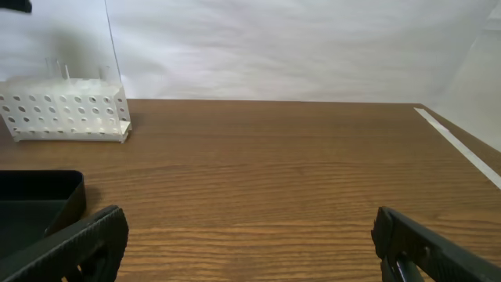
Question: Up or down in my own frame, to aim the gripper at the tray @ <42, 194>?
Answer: down

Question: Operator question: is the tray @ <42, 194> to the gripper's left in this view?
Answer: yes

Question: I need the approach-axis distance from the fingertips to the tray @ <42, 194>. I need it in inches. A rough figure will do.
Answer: 7

